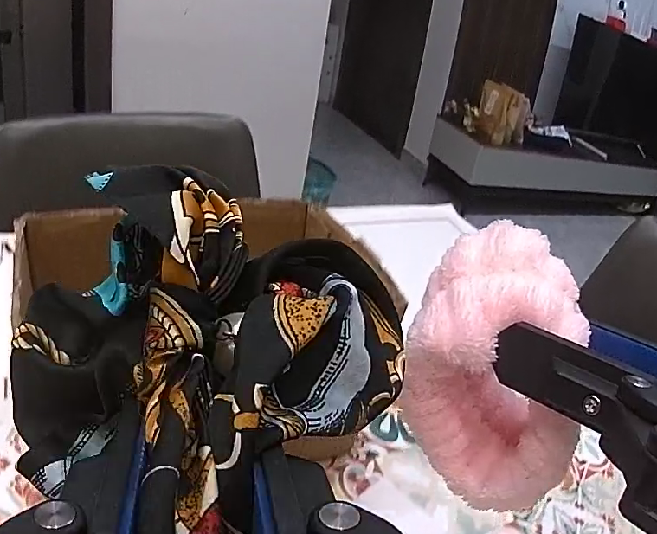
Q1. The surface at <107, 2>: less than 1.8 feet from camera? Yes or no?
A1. No

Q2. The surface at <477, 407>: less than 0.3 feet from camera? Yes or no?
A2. No

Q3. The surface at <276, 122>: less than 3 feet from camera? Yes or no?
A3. No

